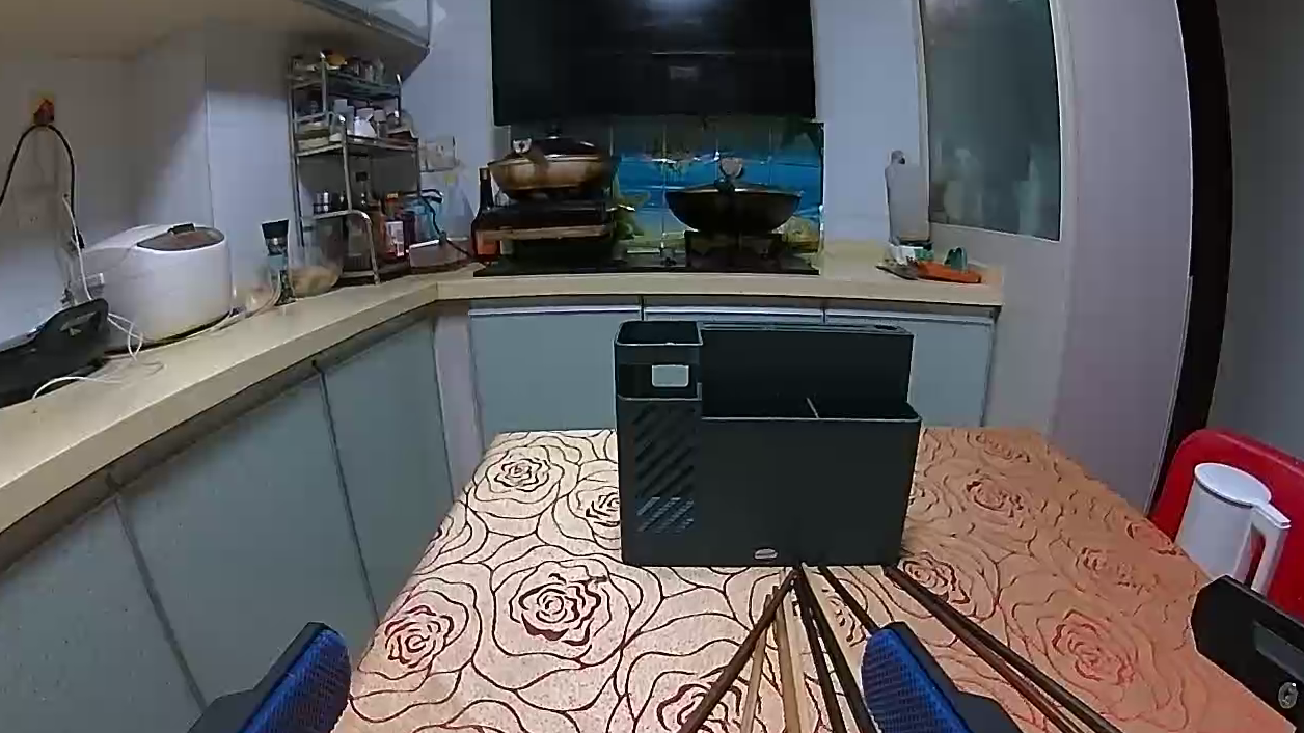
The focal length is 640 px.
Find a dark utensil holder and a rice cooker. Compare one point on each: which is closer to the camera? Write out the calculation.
Dark utensil holder: at (766, 446), depth: about 41.1 cm
Rice cooker: at (166, 278), depth: about 87.2 cm
Depths: 41.1 < 87.2
Closer: dark utensil holder
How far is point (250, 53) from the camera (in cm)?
105.8
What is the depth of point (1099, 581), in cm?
37.5
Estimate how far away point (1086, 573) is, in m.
0.387
